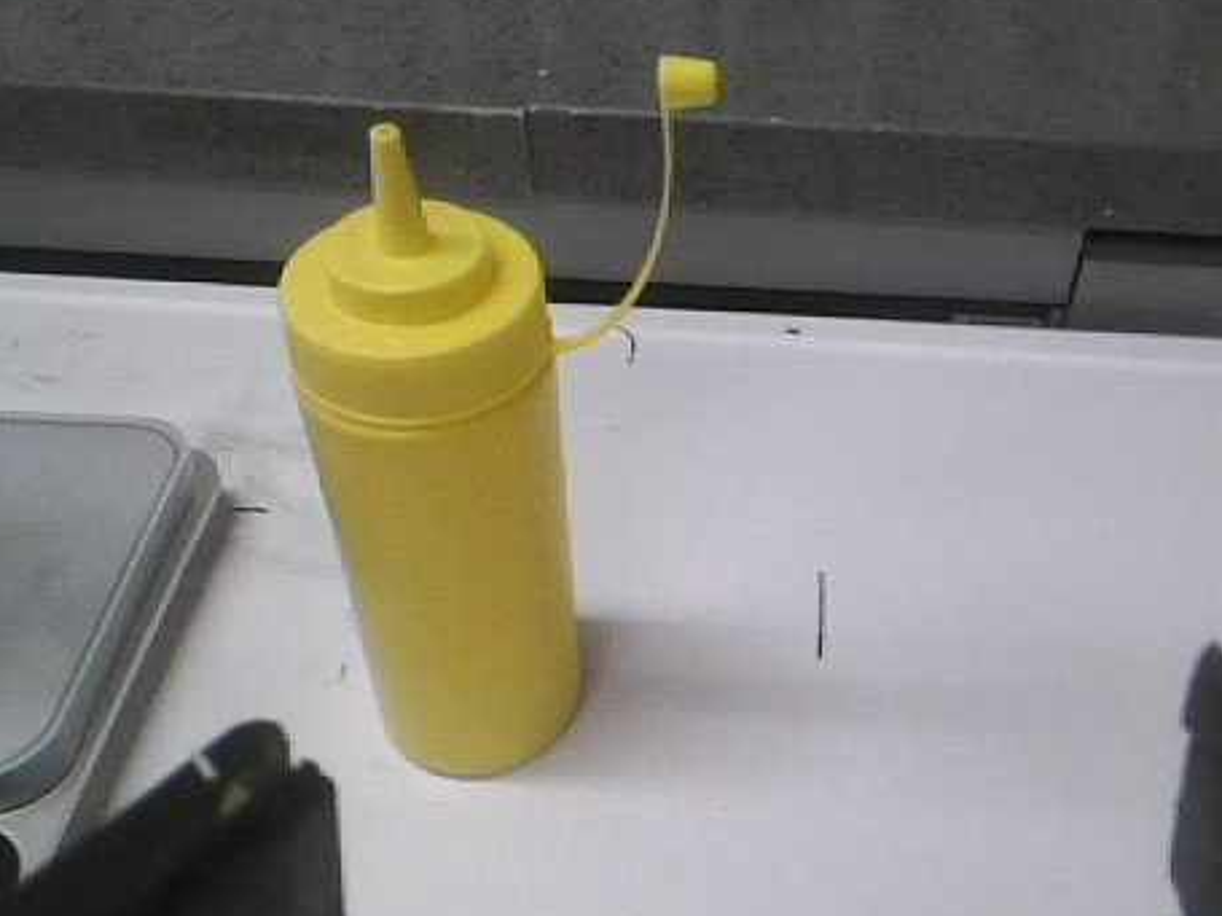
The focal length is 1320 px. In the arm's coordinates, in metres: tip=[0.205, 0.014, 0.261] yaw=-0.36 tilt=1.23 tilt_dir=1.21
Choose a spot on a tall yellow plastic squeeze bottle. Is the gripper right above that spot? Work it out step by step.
Tall yellow plastic squeeze bottle: at (414, 312)
Going straight down, the gripper lands: below the picture
Offset right in the picture ≈ -0.072 m
Offset up in the picture ≈ 0.174 m
Picture right, in the arm's axes = (cos(yaw), sin(yaw)) = (cos(-0.36), sin(-0.36)) = (0.936, -0.352)
Picture up, in the arm's axes = (-sin(yaw), cos(yaw)) = (0.352, 0.936)
Move = offset right * picture right + offset up * picture up = -0.072 * (0.936, -0.352) + 0.174 * (0.352, 0.936) = (-0.006, 0.188) m
New position = tip + move = (0.205, 0.014) + (-0.006, 0.188) = (0.199, 0.202) m
Distance to move = sqrt((-0.006)^2 + 0.188^2) = 0.188 m
Lined up (within 0.02 m)? 0.188 >= 0.02, so no
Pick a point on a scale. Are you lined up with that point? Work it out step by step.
Scale: at (38, 543)
Going straight down, the gripper lands: below the picture
Offset right in the picture ≈ -0.218 m
Offset up in the picture ≈ 0.226 m
Picture right, in the arm's axes = (cos(yaw), sin(yaw)) = (cos(-0.36), sin(-0.36)) = (0.936, -0.352)
Picture up, in the arm's axes = (-sin(yaw), cos(yaw)) = (0.352, 0.936)
Move = offset right * picture right + offset up * picture up = -0.218 * (0.936, -0.352) + 0.226 * (0.352, 0.936) = (-0.124, 0.288) m
New position = tip + move = (0.205, 0.014) + (-0.124, 0.288) = (0.081, 0.302) m
Distance to move = sqrt((-0.124)^2 + 0.288^2) = 0.314 m
Lined up (within 0.02 m)? 0.314 >= 0.02, so no
